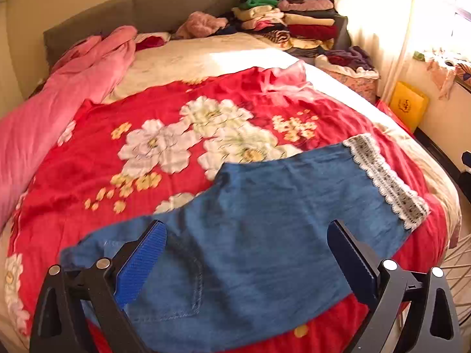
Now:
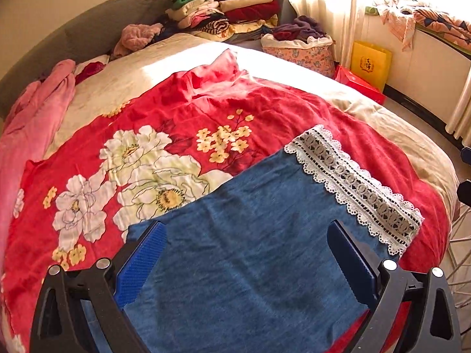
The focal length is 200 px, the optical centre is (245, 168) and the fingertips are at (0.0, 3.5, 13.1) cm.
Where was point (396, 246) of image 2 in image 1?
[409, 224]
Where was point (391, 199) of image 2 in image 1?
[409, 192]
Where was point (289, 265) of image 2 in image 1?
[342, 214]
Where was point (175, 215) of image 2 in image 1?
[260, 165]
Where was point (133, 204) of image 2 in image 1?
[219, 152]
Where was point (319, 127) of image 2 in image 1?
[367, 134]
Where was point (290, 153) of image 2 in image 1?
[346, 146]
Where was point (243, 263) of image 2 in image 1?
[311, 204]
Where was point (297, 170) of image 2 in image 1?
[349, 158]
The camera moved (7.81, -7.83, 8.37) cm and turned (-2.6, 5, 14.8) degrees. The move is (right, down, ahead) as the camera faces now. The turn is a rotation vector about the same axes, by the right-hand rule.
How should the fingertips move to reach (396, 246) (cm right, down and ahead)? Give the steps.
In image 1: (409, 224)
Lens distortion: too large to triangulate
Depth ~ 16.6 cm
Right of the camera ~ 17.2 cm
Down from the camera ~ 8.9 cm
From the fingertips = (right, down, depth) - fingertips = (17.2, 8.9, 16.6) - (0.0, 3.5, 13.1) = (17.2, 5.4, 3.5) cm
Between the fingers? no
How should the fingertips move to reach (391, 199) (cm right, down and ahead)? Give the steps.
In image 1: (409, 192)
Lens distortion: too large to triangulate
Depth ~ 19.3 cm
Right of the camera ~ 17.8 cm
Down from the camera ~ 3.8 cm
From the fingertips = (right, down, depth) - fingertips = (17.8, 3.8, 19.3) - (0.0, 3.5, 13.1) = (17.8, 0.3, 6.2) cm
Between the fingers? no
